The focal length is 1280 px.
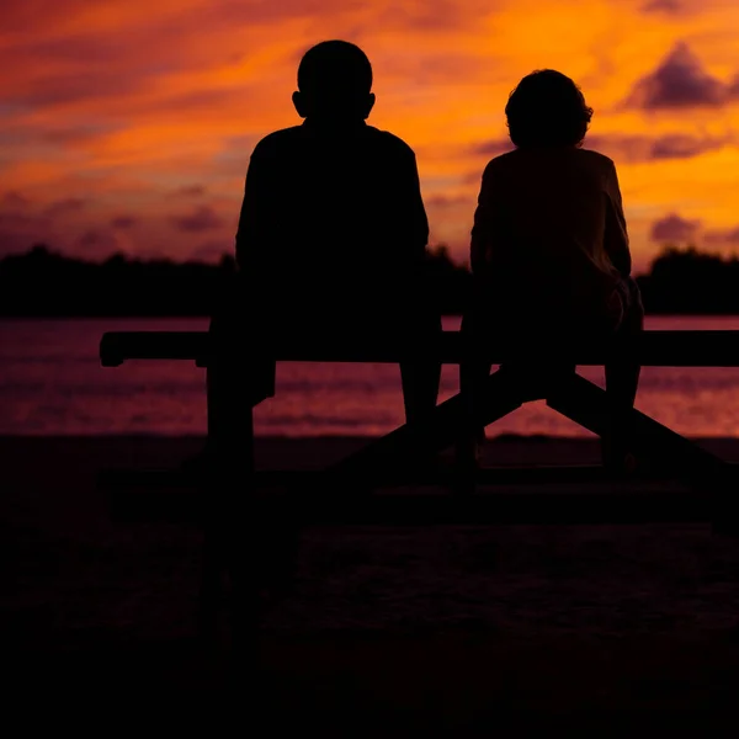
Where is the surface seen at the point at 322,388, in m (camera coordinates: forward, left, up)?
(49.94, 1.86, -0.75)

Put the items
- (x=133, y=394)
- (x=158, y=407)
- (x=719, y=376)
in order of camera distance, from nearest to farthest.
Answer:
(x=158, y=407)
(x=133, y=394)
(x=719, y=376)

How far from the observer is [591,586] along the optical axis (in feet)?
19.6

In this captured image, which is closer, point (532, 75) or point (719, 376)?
point (532, 75)

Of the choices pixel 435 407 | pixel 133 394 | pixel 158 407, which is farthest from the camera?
pixel 133 394

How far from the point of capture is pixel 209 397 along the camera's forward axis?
14.7ft

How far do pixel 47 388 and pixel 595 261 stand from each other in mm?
48985

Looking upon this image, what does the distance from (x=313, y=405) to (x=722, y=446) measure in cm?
2333

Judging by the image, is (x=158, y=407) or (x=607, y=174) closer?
(x=607, y=174)

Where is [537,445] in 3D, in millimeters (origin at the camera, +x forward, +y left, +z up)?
(15719, -2071, -933)

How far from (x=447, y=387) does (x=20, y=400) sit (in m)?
17.5

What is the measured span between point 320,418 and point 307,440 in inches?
630

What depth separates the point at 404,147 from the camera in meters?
4.51

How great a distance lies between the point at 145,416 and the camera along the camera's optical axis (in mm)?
34312

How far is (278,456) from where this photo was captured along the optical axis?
14234mm

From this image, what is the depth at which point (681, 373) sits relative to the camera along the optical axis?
6844 cm

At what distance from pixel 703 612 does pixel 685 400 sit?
3717cm

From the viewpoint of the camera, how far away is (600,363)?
14.0ft

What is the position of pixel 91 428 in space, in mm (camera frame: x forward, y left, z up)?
(29344, 6386, -1345)

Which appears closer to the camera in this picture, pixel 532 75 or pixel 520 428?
pixel 532 75

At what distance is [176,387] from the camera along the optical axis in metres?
52.4

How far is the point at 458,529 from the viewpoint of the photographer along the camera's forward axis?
7.63 meters

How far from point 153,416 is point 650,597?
29.5m
